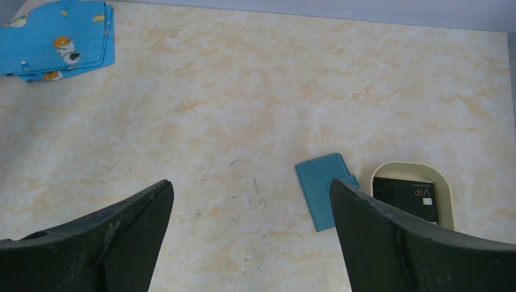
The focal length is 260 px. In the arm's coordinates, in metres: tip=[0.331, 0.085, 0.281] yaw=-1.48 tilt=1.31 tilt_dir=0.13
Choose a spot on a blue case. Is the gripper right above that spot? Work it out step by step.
Blue case: pixel (317, 170)
Going straight down, the gripper lands at: (277, 237)
Gap right in the picture ≈ 0.067 m
Gap up in the picture ≈ 0.094 m
Picture right, in the arm's axes = (cos(yaw), sin(yaw)) = (cos(-1.48), sin(-1.48)) = (0.091, -0.996)
Picture up, in the arm's axes = (-sin(yaw), cos(yaw)) = (0.996, 0.091)
Move = gap right * picture right + gap up * picture up = 0.067 * (0.091, -0.996) + 0.094 * (0.996, 0.091) = (0.100, -0.058) m
New position = tip + move = (0.331, 0.085) + (0.100, -0.058) = (0.431, 0.027) m
Length of the move = sqrt(0.100^2 + (-0.058)^2) = 0.116 m
Lined up (within 0.02 m)? 0.116 >= 0.02, so no
